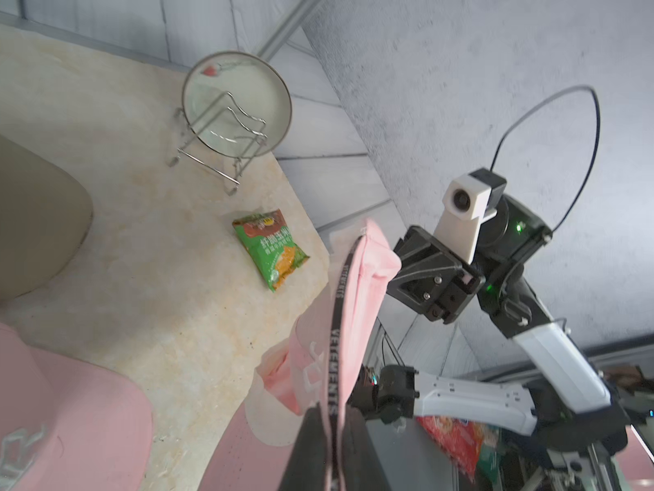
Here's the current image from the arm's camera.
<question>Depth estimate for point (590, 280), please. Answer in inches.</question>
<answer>24.8</answer>
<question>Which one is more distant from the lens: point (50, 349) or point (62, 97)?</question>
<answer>point (62, 97)</answer>
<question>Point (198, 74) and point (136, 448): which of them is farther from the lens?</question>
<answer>point (198, 74)</answer>
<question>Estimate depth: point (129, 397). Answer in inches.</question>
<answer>11.2</answer>
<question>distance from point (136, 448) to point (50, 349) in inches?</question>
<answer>4.9</answer>
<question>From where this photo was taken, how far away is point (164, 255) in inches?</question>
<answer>15.1</answer>
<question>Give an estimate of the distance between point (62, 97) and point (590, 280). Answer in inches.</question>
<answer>40.0</answer>
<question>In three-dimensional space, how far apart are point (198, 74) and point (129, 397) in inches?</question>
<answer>16.0</answer>
